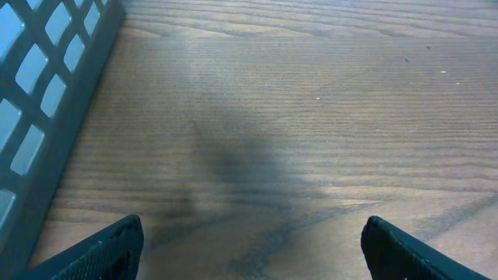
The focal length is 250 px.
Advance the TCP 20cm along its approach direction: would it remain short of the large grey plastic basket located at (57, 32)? nope
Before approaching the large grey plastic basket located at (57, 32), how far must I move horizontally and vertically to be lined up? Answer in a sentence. Adjust 11.2cm to the left and 6.5cm up.
